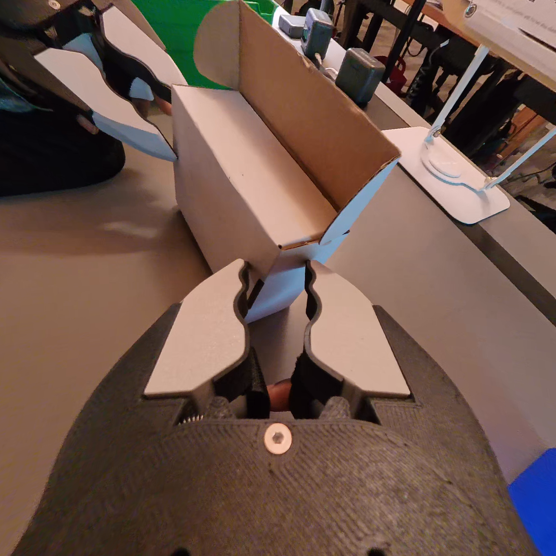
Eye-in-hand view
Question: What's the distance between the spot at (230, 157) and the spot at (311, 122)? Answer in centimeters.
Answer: It's about 5.1cm.

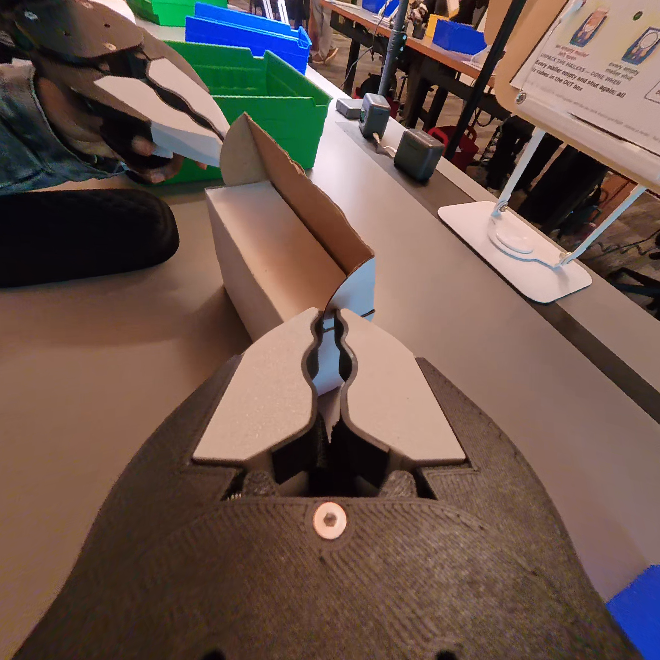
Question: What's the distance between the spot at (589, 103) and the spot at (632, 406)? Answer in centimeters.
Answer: It's about 34.0cm.

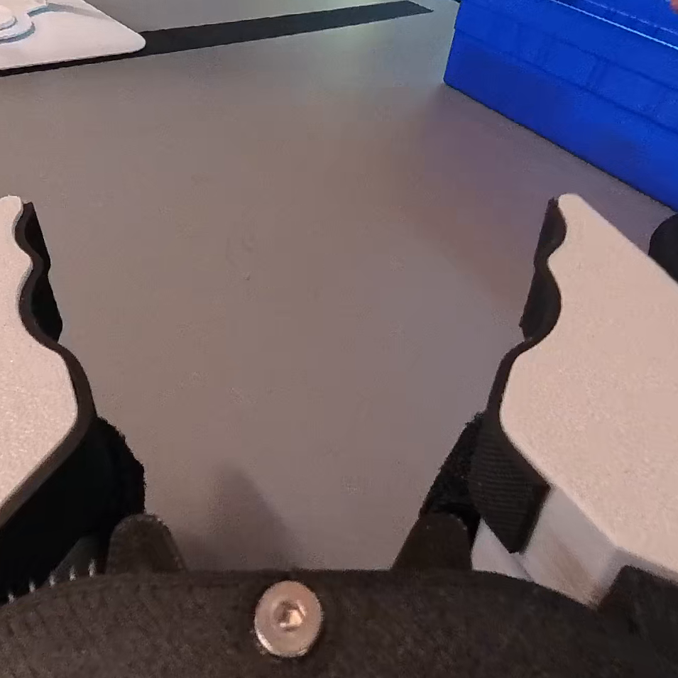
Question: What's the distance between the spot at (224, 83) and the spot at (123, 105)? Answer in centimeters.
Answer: It's about 9.2cm.

